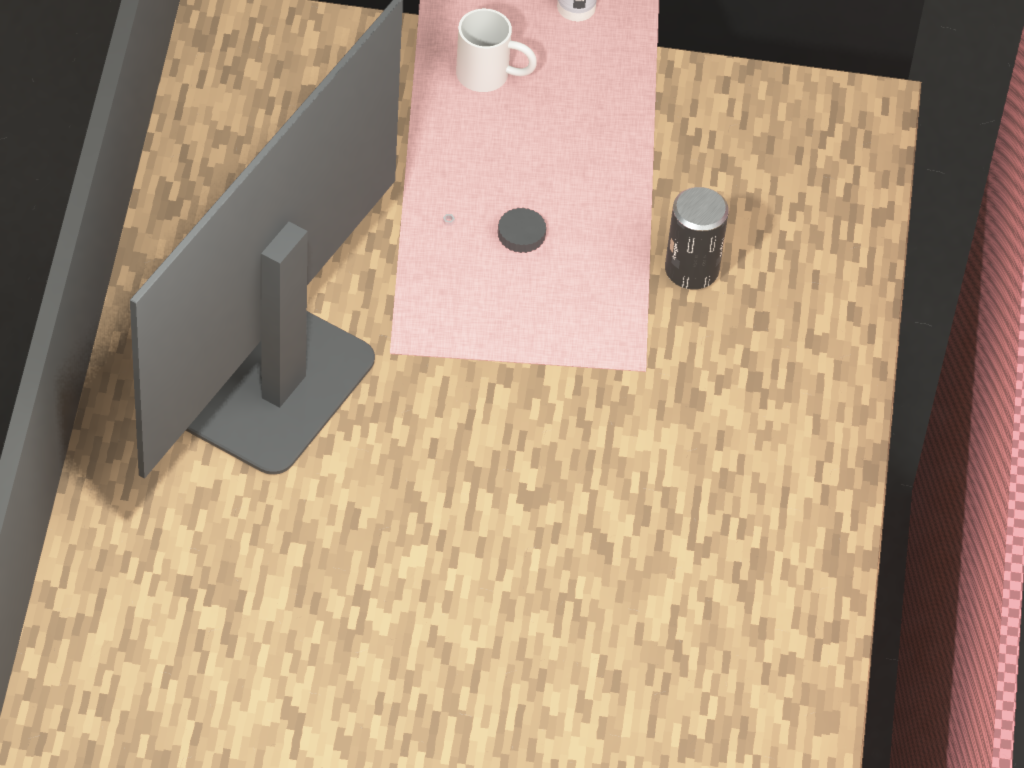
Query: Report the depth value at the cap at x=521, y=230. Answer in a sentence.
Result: The cap at x=521, y=230 sits about 449 cm away.
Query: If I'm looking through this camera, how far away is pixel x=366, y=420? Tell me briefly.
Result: About 433 cm from the camera.
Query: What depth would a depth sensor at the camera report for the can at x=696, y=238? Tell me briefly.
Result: Depth: 439 cm.
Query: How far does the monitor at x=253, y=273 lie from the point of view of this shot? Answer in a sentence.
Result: The camera is 413 cm from the monitor at x=253, y=273.
